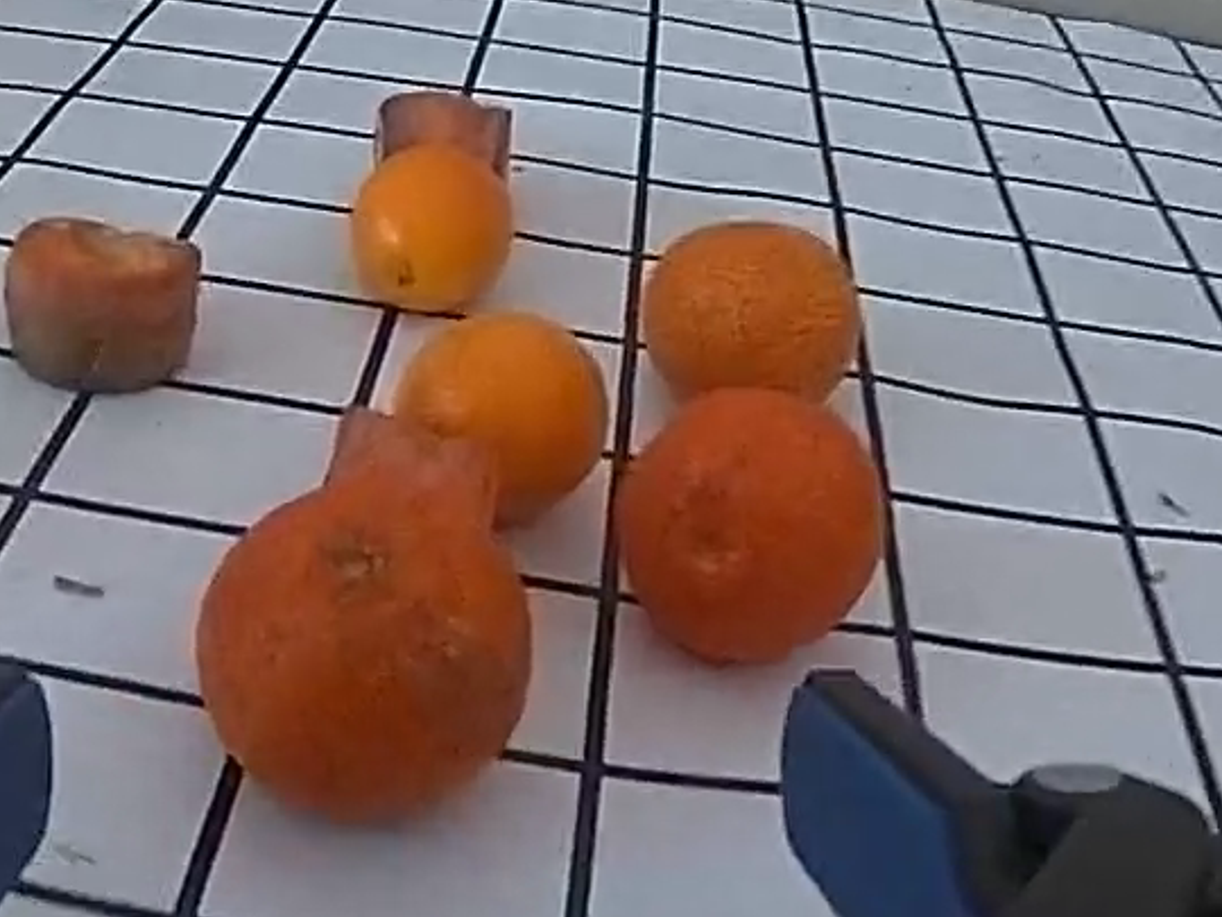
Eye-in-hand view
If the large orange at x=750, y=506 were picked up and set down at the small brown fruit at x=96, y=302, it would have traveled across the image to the left.
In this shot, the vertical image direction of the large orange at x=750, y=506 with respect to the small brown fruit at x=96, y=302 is down.
